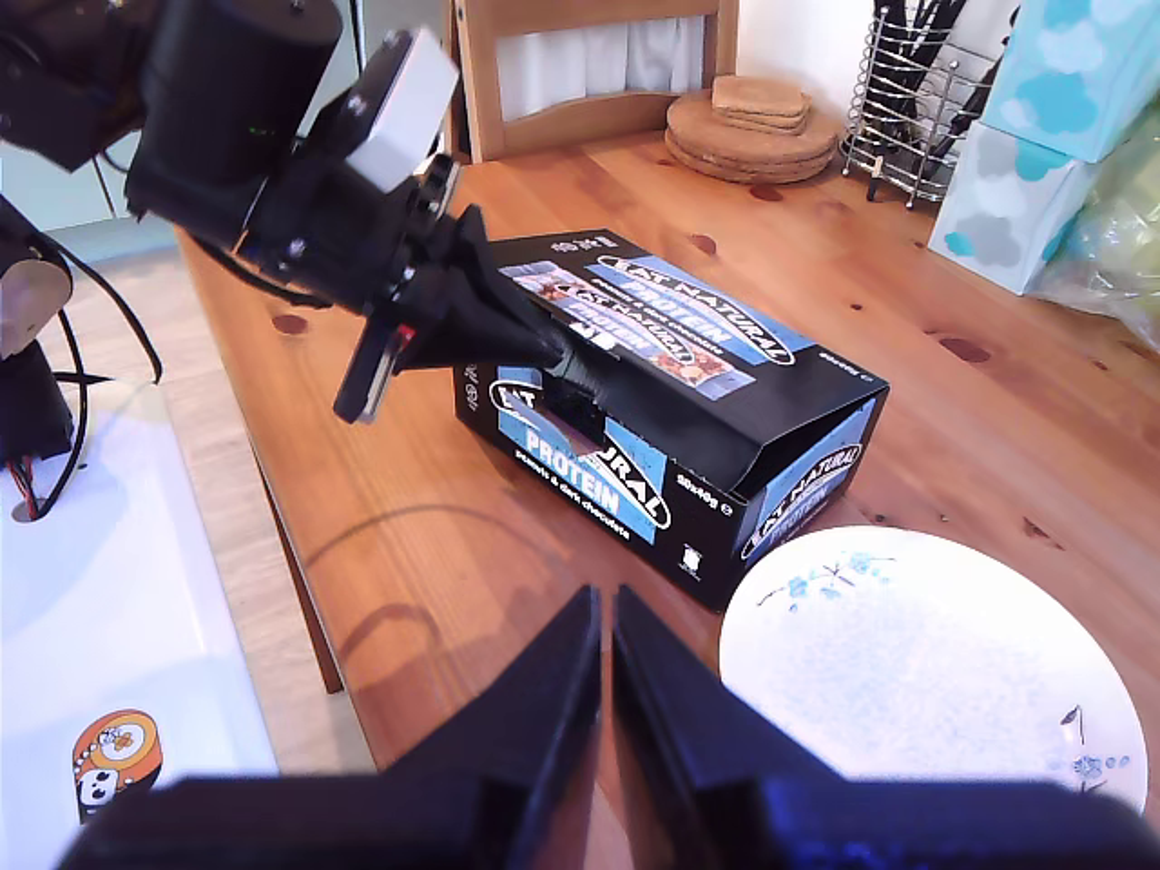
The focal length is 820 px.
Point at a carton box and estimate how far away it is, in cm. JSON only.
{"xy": [707, 426], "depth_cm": 40.6}
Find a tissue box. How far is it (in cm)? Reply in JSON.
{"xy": [1077, 80], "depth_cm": 61.5}
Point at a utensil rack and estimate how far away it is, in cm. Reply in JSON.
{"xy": [903, 140], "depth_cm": 83.5}
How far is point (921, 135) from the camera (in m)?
0.824
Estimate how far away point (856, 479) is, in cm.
53.7
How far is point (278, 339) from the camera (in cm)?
61.4
